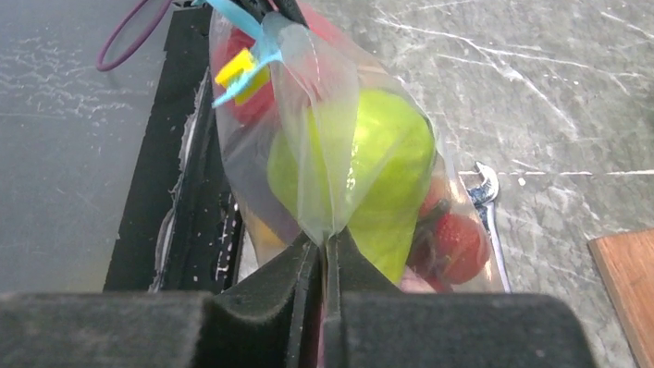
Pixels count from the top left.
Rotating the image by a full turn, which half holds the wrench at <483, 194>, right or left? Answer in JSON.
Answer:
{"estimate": "right"}
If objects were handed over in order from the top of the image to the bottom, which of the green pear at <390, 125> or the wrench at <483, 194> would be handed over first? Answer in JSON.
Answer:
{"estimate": "the green pear"}
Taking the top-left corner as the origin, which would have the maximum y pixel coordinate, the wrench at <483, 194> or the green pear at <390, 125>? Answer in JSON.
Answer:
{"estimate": "the wrench"}
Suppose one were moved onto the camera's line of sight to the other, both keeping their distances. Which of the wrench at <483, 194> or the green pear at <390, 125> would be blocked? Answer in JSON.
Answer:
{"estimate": "the wrench"}
